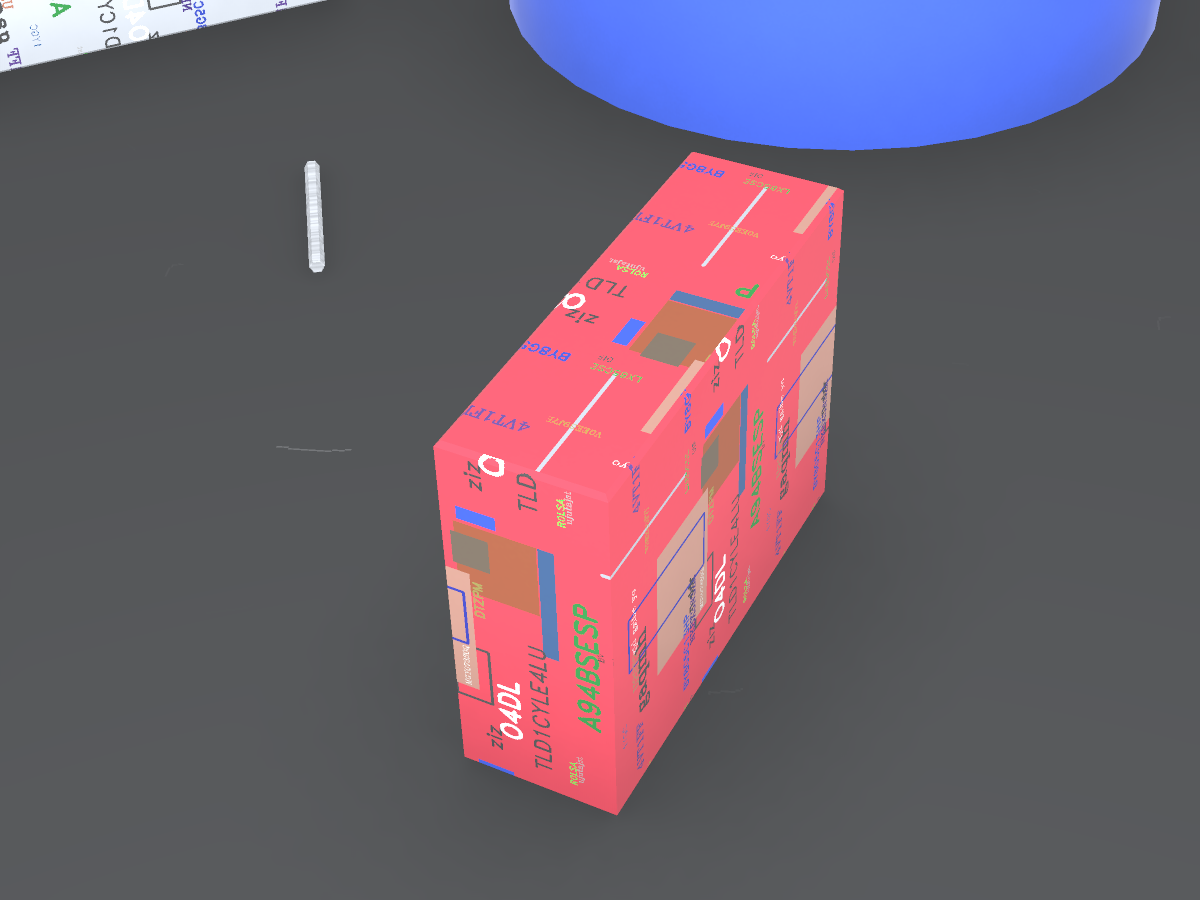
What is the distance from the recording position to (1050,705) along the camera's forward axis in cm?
32.8

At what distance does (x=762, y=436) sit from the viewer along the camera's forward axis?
0.324 m

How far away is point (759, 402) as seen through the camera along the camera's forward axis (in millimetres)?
317

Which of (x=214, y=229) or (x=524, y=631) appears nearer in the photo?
(x=524, y=631)

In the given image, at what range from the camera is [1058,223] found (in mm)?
432

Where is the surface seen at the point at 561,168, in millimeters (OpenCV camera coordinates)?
(-9, -63, 454)

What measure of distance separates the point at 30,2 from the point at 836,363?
0.221 metres

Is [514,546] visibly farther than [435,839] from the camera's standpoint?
No

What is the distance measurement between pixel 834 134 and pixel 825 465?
0.118 metres

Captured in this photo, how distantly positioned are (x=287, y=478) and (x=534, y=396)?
4.02 inches

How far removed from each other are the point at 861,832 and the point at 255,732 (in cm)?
9.8

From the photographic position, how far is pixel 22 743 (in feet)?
1.072

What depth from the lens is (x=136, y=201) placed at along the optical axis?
44.7 centimetres

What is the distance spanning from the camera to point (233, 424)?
15.25 inches

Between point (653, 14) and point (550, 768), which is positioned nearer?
point (550, 768)

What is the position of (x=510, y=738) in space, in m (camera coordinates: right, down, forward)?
(-0.014, 0.045, 0.312)

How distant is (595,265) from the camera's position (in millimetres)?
310
